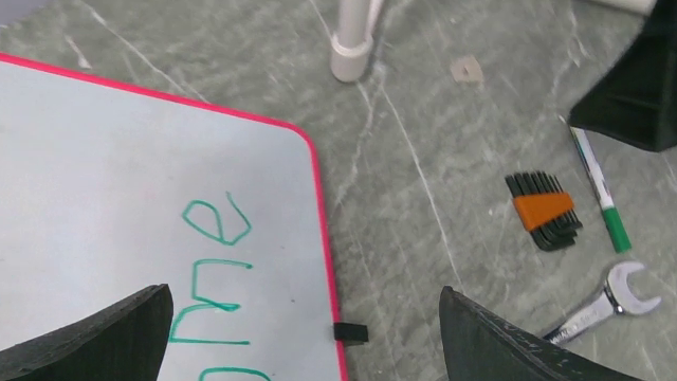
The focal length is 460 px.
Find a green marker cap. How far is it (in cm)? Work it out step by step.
Position in the image: (613, 217)
Edges: (608, 208), (624, 251)
Span in the image = √((624 - 608)² + (251 - 208)²) = 46 px
True span ≈ 4.0 cm
Distance = focal length × true span / span in the image = 460 × 4.0 / 46 = 40.0 cm
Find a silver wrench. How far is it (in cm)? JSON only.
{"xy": [613, 302], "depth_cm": 38.1}
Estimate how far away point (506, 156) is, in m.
0.430
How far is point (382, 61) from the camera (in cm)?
46.1
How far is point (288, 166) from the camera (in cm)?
37.3
